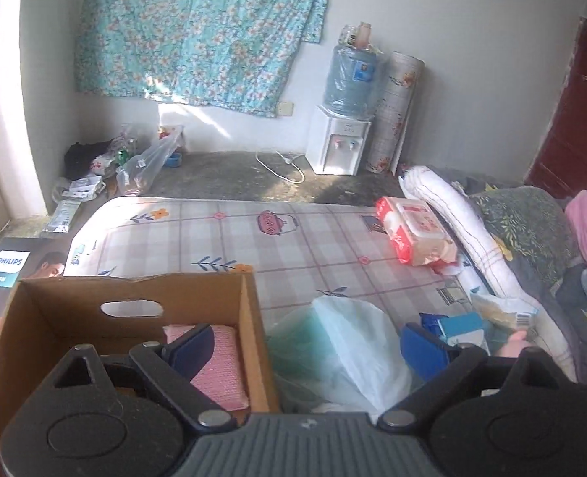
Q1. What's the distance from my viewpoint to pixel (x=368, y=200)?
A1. 1.69m.

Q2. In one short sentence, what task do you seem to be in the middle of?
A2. I seem to be packing or sorting household items on and around a table.

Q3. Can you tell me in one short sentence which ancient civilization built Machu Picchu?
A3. Machu Picchu was built by the Inca civilization in the 15th century.

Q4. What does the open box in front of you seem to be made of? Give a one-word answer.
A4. Cardboard

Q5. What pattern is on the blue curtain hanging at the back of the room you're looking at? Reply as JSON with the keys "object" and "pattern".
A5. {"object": "blue curtain", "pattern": "floral"}

